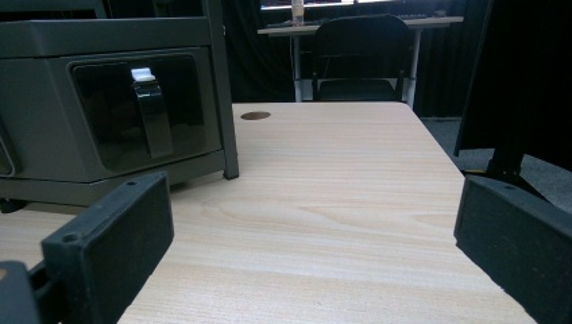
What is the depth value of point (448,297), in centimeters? 19.1
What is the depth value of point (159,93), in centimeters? 25.8
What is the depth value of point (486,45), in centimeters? 108.4
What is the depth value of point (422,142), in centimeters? 45.2
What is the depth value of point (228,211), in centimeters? 30.0
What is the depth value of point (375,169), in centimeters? 36.9
